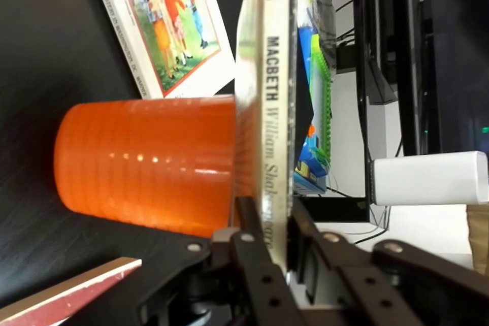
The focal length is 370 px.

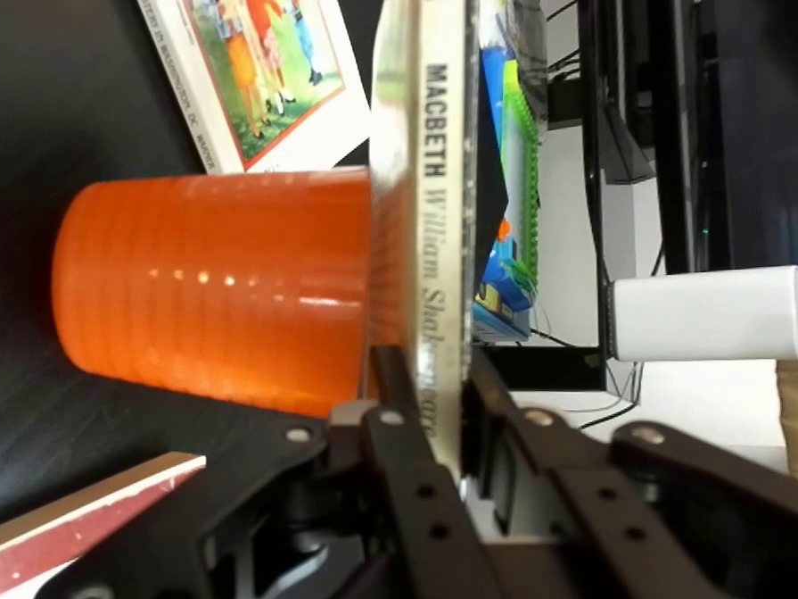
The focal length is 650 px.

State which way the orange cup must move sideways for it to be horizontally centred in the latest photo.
Right
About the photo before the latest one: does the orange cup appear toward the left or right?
Left
